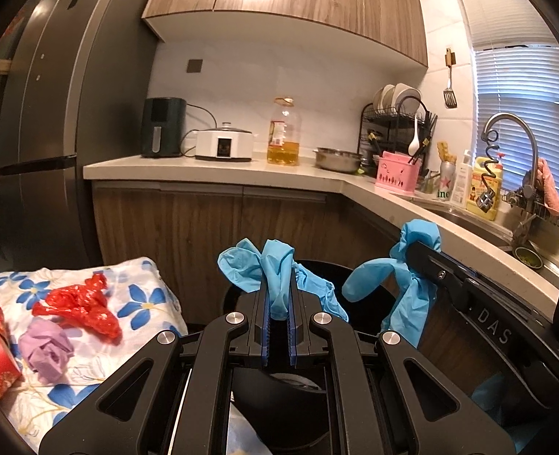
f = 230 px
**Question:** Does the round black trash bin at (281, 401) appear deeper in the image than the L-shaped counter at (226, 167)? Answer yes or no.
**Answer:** no

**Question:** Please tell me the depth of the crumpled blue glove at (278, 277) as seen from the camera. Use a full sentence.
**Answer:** The crumpled blue glove at (278, 277) has a depth from the camera of 11.7cm.

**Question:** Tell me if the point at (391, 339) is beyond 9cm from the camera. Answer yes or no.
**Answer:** no

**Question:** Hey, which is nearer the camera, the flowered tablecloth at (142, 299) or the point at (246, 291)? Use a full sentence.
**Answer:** Of the flowered tablecloth at (142, 299) and the point at (246, 291), nearest the camera position is the point at (246, 291).

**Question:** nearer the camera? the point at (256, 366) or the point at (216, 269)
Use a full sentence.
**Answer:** Looking at the point at (256, 366) and the point at (216, 269), what sits nearer the lens is the point at (256, 366).

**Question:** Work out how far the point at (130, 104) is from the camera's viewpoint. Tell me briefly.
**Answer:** The point at (130, 104) lies at roughly 82.4cm from the camera.

